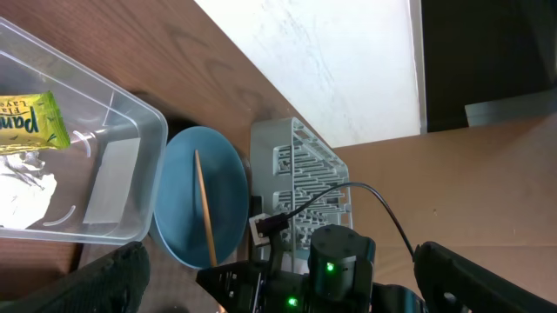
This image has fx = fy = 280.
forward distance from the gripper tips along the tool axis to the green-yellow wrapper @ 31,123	14.6 centimetres
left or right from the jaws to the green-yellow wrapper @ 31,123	Left
